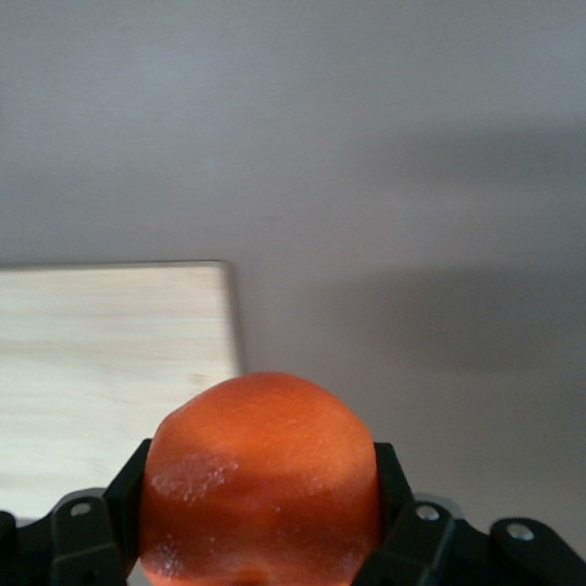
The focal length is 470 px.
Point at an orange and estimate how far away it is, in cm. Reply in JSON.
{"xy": [259, 495], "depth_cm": 11.7}
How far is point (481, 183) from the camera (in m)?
0.299
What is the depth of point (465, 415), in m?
0.359
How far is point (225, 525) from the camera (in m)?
0.116
